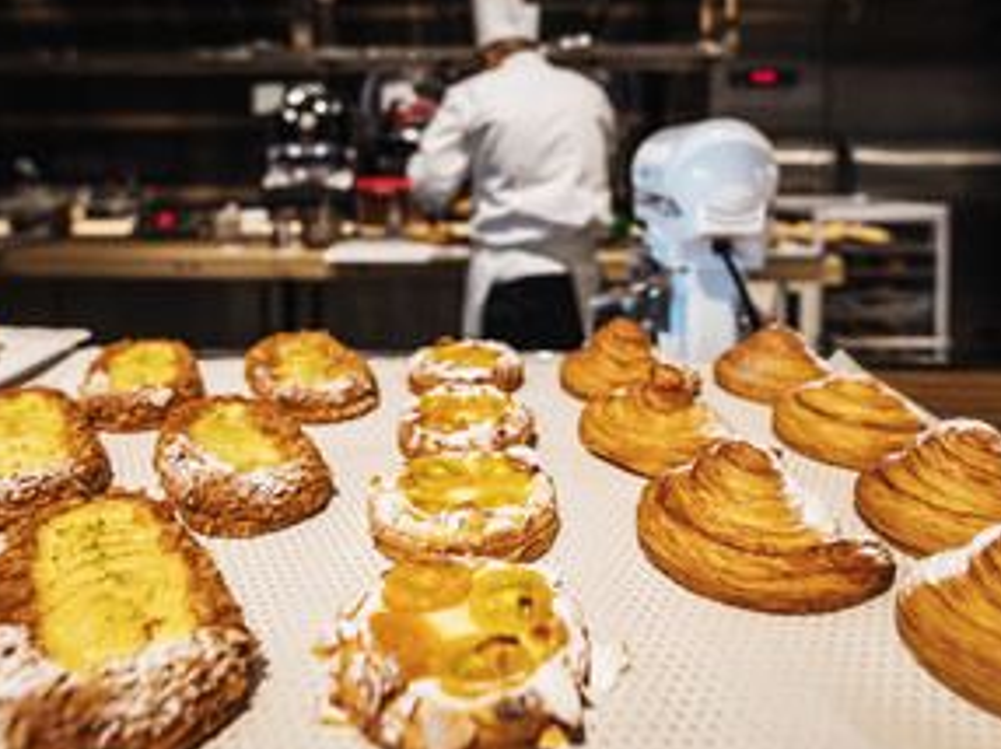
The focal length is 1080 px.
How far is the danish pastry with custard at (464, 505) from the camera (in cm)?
58.3
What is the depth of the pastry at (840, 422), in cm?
69.0
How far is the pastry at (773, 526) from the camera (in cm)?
52.1
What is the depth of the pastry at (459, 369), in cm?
84.1
